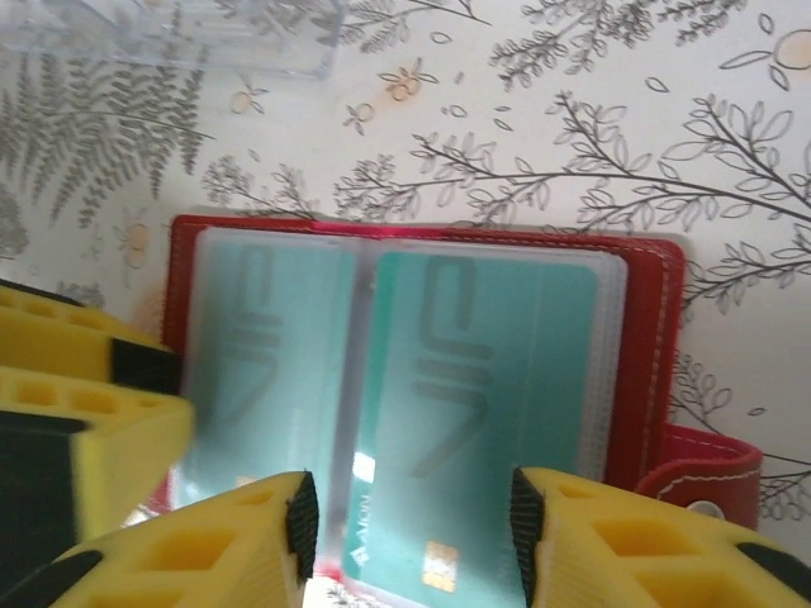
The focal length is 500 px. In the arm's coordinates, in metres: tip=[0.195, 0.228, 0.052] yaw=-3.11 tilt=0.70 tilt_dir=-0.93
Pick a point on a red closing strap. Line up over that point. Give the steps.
Red closing strap: at (696, 469)
Where the gripper would land: (467, 461)
Gap right in the picture: about 0.048 m
Gap up in the picture: about 0.002 m
Picture right, in the arm's axes = (cos(yaw), sin(yaw)) = (cos(-3.11), sin(-3.11)) = (-1.000, -0.032)
Picture up, in the arm's axes = (-sin(yaw), cos(yaw)) = (0.032, -1.000)
Move = gap right * picture right + gap up * picture up = 0.048 * (-1.000, -0.032) + 0.002 * (0.032, -1.000) = (-0.048, -0.004) m
New position = tip + move = (0.195, 0.228) + (-0.048, -0.004) = (0.147, 0.224) m
Distance to move = sqrt((-0.048)^2 + (-0.004)^2) = 0.048 m
Lined up to begin with (within 0.02 m)? 0.048 >= 0.02, so no
